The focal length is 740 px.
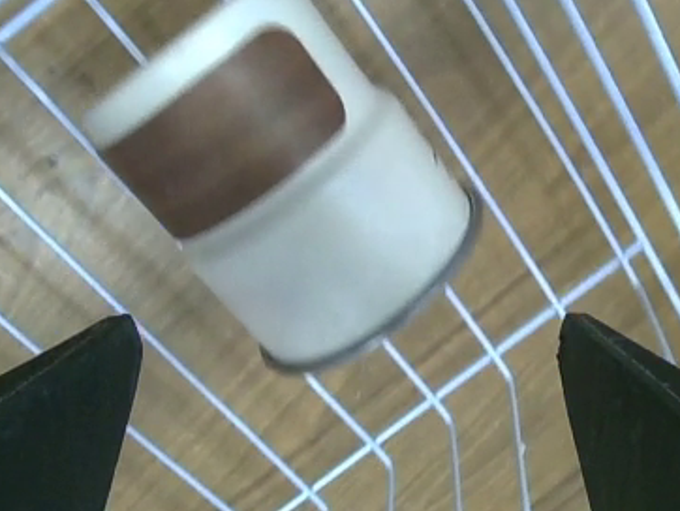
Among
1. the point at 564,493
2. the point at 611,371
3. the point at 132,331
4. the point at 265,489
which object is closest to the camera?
the point at 611,371

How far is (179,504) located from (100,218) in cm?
12.9

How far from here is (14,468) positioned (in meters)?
0.10

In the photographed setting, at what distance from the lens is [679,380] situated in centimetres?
10.3

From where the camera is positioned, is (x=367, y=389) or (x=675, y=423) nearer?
(x=675, y=423)

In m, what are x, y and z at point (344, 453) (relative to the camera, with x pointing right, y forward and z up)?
(0.002, 0.321, -0.085)

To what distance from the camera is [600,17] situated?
0.27 metres

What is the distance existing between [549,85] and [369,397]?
146mm

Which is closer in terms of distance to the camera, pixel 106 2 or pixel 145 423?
pixel 106 2

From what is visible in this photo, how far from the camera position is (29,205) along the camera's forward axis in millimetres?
253

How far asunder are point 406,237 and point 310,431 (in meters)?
0.15

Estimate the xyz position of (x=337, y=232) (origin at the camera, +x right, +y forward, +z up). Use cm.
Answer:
(-0.1, 17.6, 0.6)

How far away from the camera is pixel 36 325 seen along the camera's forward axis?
0.889ft

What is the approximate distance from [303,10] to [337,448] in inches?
7.96

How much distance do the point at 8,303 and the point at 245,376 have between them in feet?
0.30

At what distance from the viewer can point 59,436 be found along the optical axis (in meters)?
0.11

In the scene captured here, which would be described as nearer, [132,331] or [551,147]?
[132,331]

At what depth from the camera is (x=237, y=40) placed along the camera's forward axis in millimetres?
163

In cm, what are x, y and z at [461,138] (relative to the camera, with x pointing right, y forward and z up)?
(4.6, 27.4, 4.4)

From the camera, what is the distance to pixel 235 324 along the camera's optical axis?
0.29 meters

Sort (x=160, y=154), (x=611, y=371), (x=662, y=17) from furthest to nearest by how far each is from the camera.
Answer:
(x=662, y=17)
(x=160, y=154)
(x=611, y=371)

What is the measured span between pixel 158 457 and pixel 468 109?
178 millimetres

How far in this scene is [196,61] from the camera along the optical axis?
16.2 cm
